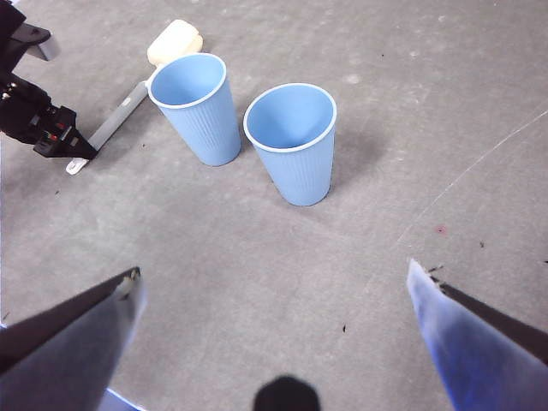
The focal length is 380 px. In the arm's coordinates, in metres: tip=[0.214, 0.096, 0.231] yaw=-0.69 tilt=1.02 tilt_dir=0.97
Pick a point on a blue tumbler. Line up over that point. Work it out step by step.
Blue tumbler: at (189, 87)
Spot straight below the gripper: (316, 401)
Offset right in the picture ≈ -0.121 m
Offset up in the picture ≈ 0.302 m
Picture right, in the arm's axes = (cos(yaw), sin(yaw)) = (cos(-0.69), sin(-0.69)) = (0.771, -0.637)
Picture up, in the arm's axes = (-sin(yaw), cos(yaw)) = (0.637, 0.771)
Move = offset right × picture right + offset up × picture up = -0.121 × (0.771, -0.637) + 0.302 × (0.637, 0.771) = (0.099, 0.310) m
Goal = tip + move = (0.214, 0.096) + (0.099, 0.310) = (0.313, 0.406) m
Length of the move = √(0.099² + 0.310²) = 0.325 m
Lined up before moving (within 0.02 m)? 0.325 ≥ 0.02, so no
